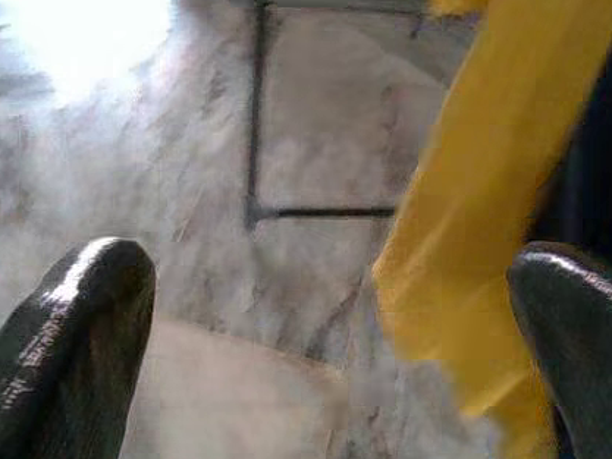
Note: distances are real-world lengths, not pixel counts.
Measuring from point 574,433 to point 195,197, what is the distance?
95.7 centimetres

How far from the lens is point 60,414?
6.5cm

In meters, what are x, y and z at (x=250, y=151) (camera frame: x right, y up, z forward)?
(-0.084, 0.119, 0.923)

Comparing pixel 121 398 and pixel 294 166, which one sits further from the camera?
pixel 294 166

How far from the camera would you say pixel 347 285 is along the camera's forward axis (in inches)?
37.74

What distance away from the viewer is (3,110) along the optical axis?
1.057 meters

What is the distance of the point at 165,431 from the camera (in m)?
0.765

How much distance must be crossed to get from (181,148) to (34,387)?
1.048 meters

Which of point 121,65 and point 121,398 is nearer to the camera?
point 121,398

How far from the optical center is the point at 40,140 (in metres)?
1.029

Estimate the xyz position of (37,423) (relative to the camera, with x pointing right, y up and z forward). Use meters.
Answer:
(-0.027, -0.020, 0.060)

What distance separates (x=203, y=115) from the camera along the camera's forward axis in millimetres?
1146

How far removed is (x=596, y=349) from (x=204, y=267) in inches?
34.33

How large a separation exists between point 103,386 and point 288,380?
78.7 centimetres

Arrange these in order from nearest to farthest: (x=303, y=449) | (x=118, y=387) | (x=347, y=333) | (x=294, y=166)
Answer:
(x=118, y=387), (x=303, y=449), (x=347, y=333), (x=294, y=166)

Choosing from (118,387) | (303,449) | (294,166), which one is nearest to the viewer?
(118,387)

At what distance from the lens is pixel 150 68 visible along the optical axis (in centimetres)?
120.2

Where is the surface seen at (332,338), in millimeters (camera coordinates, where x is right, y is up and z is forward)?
(41, -164, 895)

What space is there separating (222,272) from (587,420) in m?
0.864

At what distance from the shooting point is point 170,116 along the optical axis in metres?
1.126

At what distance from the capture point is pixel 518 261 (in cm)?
10.1

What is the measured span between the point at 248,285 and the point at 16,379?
86.7 centimetres
